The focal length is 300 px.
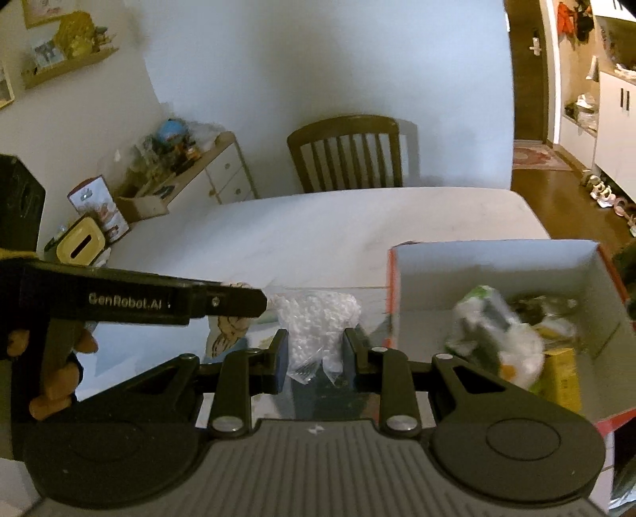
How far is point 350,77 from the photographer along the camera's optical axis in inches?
41.04

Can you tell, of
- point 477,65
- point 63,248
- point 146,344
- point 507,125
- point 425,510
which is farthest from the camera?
point 507,125

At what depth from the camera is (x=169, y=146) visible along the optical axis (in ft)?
3.864

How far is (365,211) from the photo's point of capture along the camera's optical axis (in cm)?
59.6

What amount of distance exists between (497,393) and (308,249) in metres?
0.495

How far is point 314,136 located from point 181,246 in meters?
0.740

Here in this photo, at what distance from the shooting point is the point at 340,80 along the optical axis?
3.472 feet

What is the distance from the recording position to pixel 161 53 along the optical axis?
102.8 cm

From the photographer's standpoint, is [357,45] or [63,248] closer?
[63,248]

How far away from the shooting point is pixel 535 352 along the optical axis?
8.76 inches

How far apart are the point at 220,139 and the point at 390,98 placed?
79.9 centimetres

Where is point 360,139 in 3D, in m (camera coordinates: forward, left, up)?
(1.149, -0.186, 0.523)

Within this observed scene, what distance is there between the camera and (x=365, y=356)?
104 mm

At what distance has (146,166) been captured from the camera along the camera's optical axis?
1.075 m

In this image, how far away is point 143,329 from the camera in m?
0.492

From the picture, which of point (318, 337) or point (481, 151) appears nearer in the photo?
point (318, 337)

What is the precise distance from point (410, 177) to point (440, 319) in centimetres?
109.6

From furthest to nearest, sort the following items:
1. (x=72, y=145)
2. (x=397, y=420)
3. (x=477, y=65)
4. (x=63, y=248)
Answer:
(x=477, y=65)
(x=72, y=145)
(x=63, y=248)
(x=397, y=420)

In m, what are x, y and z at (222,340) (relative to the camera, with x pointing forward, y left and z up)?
(0.186, 0.061, -0.049)

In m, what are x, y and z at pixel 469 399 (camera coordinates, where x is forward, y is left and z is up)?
(0.061, -0.038, -0.033)

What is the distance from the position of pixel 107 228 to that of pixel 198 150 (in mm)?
564

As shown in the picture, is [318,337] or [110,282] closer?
[110,282]

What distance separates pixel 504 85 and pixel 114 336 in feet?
5.091
